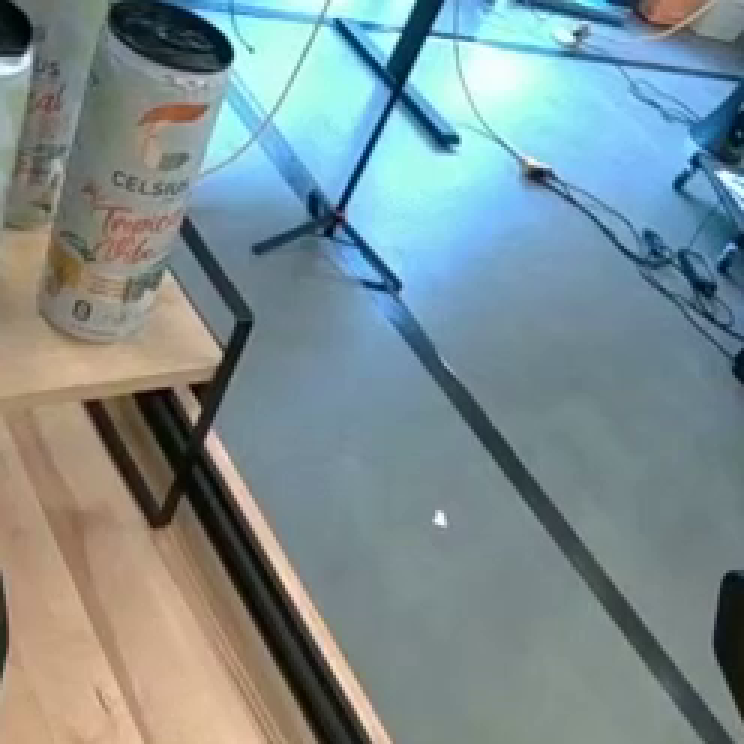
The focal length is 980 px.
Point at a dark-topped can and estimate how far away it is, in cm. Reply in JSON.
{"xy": [160, 76], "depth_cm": 38.8}
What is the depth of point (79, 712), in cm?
51.5
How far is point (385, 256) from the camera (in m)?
2.628
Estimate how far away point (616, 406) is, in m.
2.525
